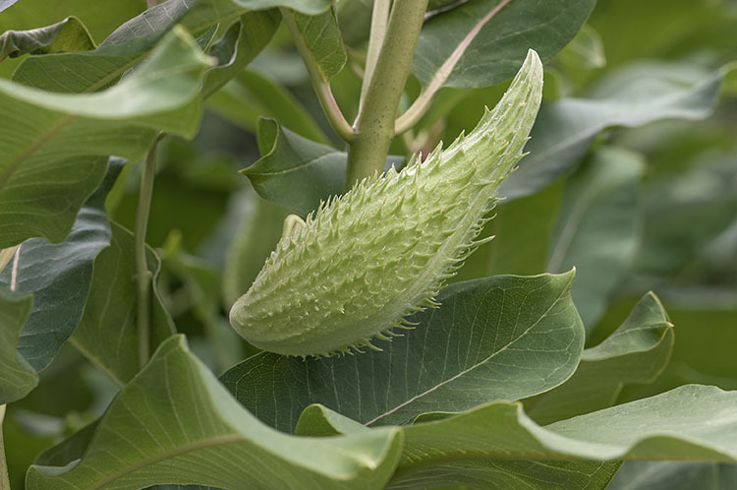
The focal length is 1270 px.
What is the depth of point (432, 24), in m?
0.37
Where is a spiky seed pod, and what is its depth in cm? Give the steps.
Pixel: (386, 239)
Opposite edges: (256, 345), (539, 100)
Span in pixels = sqrt((539 - 256)^2 + (345 - 100)^2) = 374 px
Actual span: about 8.9 cm
Distance from the camera = focal length * actual span / span in pixels = 1270 * 8.9 / 374 = 30.2 cm
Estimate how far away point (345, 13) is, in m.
0.38
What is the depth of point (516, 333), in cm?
32.5
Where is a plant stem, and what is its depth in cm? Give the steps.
Pixel: (140, 254)
Opposite edges: (141, 366), (159, 134)
Span in pixels = sqrt((159 - 141)^2 + (366 - 134)^2) = 233 px
Actual span: about 6.6 cm
Distance from the camera = focal length * actual span / span in pixels = 1270 * 6.6 / 233 = 36.0 cm
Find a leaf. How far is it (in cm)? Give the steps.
Pixel: (430, 358)
Opposite edges: (242, 402), (578, 320)
Span in pixels = sqrt((578 - 242)^2 + (402 - 320)^2) = 346 px
Actual span: about 8.9 cm
Distance from the camera = focal length * actual span / span in pixels = 1270 * 8.9 / 346 = 32.7 cm
